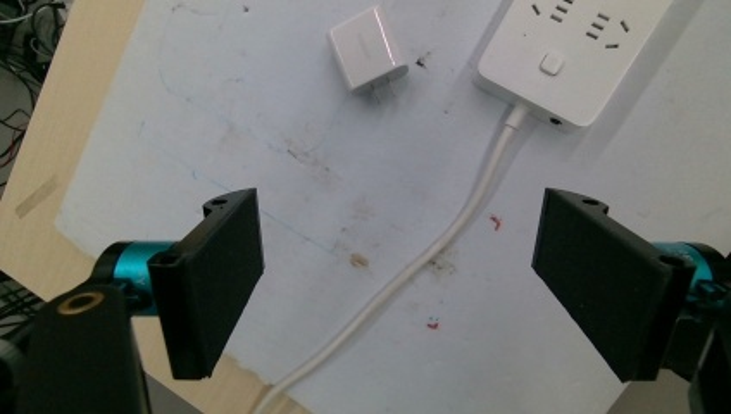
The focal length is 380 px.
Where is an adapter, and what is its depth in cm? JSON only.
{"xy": [368, 50], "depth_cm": 26.7}
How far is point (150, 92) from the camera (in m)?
0.334
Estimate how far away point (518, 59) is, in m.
0.250
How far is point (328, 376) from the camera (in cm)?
32.5
